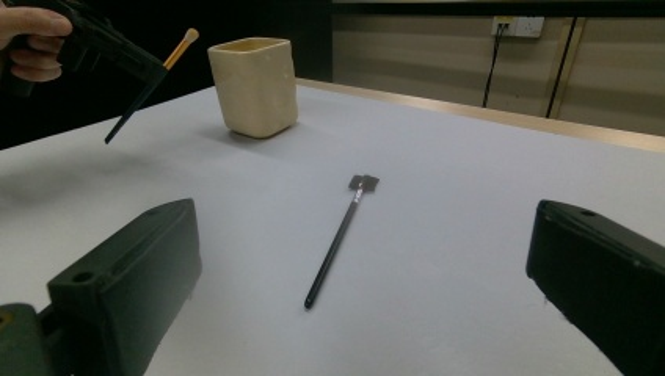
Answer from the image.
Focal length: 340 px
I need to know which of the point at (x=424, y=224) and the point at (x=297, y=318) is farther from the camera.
The point at (x=424, y=224)
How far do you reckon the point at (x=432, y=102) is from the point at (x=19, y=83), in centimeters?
53.1 centimetres
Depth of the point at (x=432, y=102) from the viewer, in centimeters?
57.0 centimetres
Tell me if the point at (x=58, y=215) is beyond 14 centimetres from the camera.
Yes
